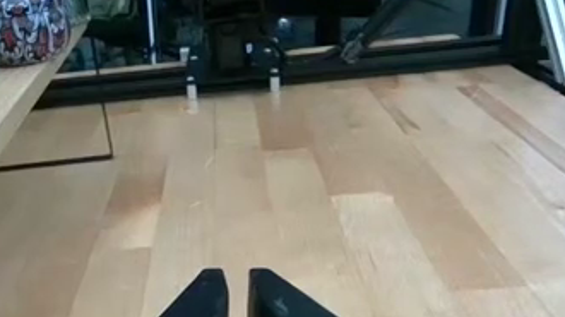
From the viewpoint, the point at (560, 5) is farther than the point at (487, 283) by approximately 36.7 cm.
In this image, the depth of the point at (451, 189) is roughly 48.5 cm.
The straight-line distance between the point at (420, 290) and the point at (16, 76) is 28.3 cm.
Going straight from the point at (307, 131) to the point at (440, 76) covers 24.7 cm.
